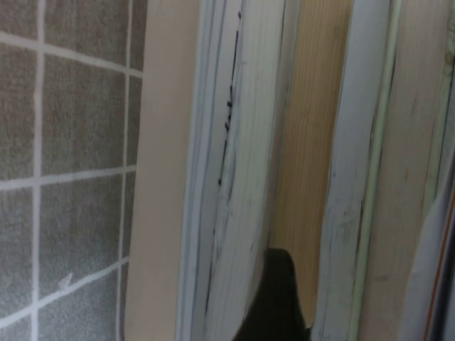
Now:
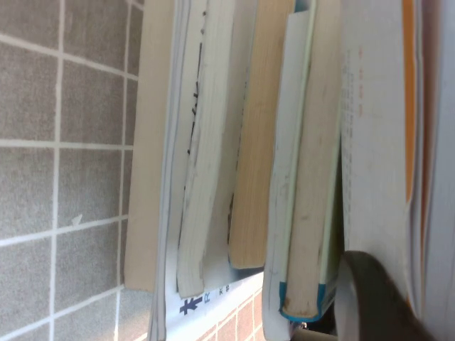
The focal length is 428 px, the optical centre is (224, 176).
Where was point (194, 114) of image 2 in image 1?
[227, 129]
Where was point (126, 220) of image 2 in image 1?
[126, 264]
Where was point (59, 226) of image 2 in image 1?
[41, 296]
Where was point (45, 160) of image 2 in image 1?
[20, 206]
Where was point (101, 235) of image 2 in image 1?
[97, 292]
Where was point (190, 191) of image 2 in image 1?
[222, 236]
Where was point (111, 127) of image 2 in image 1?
[109, 145]
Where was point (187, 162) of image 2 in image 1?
[217, 196]
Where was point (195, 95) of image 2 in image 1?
[229, 104]
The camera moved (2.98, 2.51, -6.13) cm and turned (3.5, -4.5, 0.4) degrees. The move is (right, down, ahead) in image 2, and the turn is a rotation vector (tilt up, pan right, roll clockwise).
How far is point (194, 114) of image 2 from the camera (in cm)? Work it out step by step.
In image 1: (227, 129)
Lens distortion: small
Corrected for the turn = (227, 129) rotated by (-3.5, 4.5, -0.4) degrees = (260, 155)
Parallax in x = 260 - 194 = 66 px
Pixels from centre = 260 - 224 = 36 px
Depth = (focal length * move right - pixels from centre * move ahead) / parallax = (428 * 2.98 - 36 * (-6.13)) / 66 = (1275.44 - (-220.68)) / 66 = 1496.12 / 66 = 22.7 cm
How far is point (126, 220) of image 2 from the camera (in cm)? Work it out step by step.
In image 1: (126, 264)
Lens distortion: small
Corrected for the turn = (126, 264) rotated by (-3.5, 4.5, -0.4) degrees = (160, 291)
Parallax in y = 291 - 220 = 71 px
Pixels from centre = 291 - 176 = 115 px
Depth = (focal length * move down - pixels from centre * move ahead) / parallax = (428 * 2.51 - 115 * (-6.13)) / 71 = (1074.28 - (-704.95)) / 71 = 1779.23 / 71 = 25.1 cm
